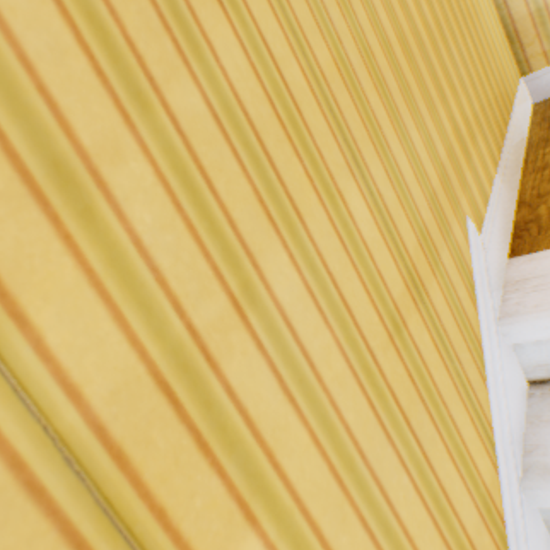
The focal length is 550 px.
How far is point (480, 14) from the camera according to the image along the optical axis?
8.87 ft

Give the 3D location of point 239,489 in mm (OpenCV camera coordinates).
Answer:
(-42, 235, 596)

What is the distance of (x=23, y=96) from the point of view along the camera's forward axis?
487mm

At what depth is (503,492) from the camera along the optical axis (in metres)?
1.27

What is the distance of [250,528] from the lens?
0.59 m

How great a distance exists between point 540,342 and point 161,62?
132 cm

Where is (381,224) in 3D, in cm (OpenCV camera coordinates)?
(20, -10, 111)

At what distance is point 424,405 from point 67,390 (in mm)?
764

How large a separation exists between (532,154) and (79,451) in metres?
2.56

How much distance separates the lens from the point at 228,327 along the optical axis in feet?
2.12

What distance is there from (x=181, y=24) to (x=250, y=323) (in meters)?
0.41

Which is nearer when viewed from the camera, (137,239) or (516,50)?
(137,239)

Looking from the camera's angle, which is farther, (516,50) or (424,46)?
(516,50)

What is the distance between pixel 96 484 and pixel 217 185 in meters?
0.39

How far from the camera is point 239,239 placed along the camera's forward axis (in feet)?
2.33

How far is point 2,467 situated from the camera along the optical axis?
391 millimetres

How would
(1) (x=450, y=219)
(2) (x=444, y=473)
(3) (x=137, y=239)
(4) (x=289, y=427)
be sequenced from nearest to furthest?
1. (3) (x=137, y=239)
2. (4) (x=289, y=427)
3. (2) (x=444, y=473)
4. (1) (x=450, y=219)

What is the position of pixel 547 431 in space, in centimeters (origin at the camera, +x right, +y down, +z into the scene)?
(67, 39, 146)

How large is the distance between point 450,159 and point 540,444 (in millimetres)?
789

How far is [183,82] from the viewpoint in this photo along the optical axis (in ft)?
2.28

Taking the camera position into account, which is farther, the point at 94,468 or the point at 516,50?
the point at 516,50

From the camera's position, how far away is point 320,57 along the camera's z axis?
107 cm

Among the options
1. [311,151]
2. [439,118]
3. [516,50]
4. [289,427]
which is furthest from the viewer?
[516,50]
